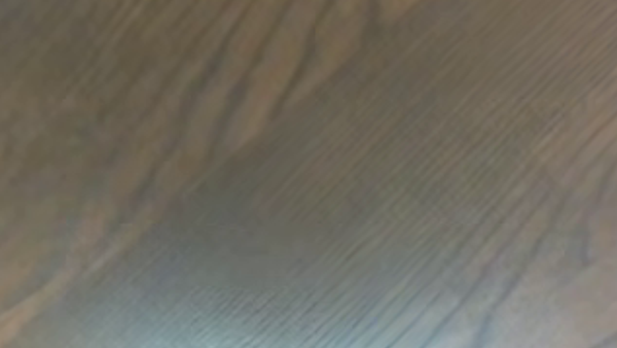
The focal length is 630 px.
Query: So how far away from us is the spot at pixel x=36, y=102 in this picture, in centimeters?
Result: 33.8
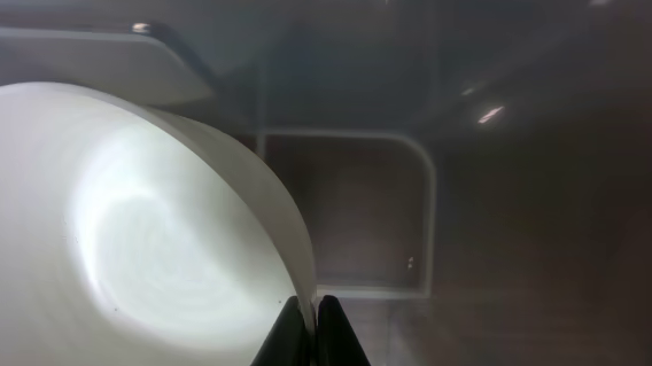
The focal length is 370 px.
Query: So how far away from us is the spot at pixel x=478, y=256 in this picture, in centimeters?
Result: 17.0
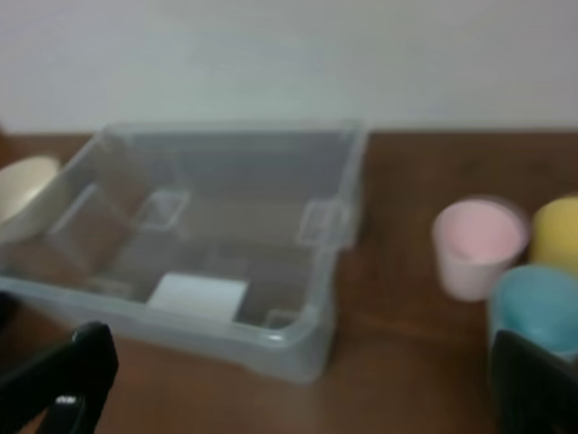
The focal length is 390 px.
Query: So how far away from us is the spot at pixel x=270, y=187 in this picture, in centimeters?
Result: 54.0
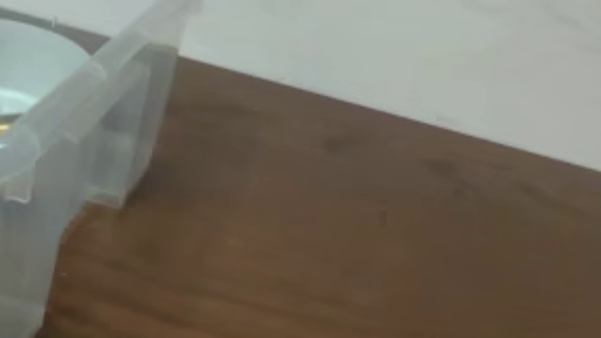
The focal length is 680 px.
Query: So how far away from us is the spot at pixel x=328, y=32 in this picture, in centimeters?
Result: 58.7
